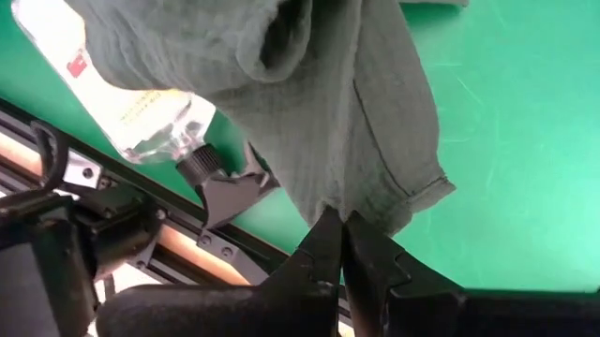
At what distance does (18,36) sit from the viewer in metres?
0.264

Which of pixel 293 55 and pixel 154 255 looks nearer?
pixel 293 55

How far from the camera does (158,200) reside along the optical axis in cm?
25.0

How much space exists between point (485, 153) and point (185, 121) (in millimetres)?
215

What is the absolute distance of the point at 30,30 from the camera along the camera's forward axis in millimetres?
205

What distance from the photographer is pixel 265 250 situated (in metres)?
0.256

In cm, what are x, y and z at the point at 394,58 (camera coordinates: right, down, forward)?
(3.2, -4.0, 10.6)

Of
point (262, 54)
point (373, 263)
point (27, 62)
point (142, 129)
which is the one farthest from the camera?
point (27, 62)

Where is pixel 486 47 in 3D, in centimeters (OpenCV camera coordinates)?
(12.8, -8.7, 20.9)

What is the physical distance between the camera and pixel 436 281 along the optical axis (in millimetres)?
59

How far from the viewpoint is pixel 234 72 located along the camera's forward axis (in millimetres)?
103

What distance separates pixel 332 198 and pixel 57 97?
29.1 centimetres

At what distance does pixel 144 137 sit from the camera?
20.0 centimetres

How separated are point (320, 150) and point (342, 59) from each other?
0.032m

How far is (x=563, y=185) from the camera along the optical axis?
218 mm

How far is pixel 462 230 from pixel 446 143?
2.77 inches

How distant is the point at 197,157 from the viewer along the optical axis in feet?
0.722

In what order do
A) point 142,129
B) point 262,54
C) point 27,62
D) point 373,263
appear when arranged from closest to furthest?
point 373,263, point 262,54, point 142,129, point 27,62

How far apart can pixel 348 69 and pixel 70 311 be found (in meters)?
0.179

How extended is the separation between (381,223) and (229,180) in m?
0.143

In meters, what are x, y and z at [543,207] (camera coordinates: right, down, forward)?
(0.179, 0.027, 0.223)

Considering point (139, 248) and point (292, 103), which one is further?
point (139, 248)

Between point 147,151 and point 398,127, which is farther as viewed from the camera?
point 147,151
